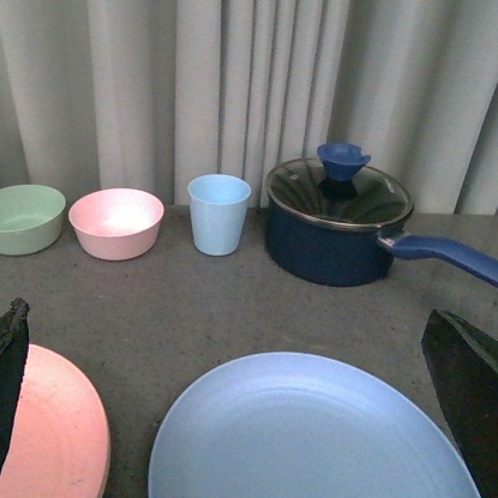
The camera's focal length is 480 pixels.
To put the light blue plate at (x=282, y=425) where the pink plate at (x=58, y=456) is, should it go right or left in the photo?
Left.
If we drive the gripper forward 9 cm, do the fingertips stop short of the point where they'd be even with the pink plate at (x=58, y=456)?
Yes.
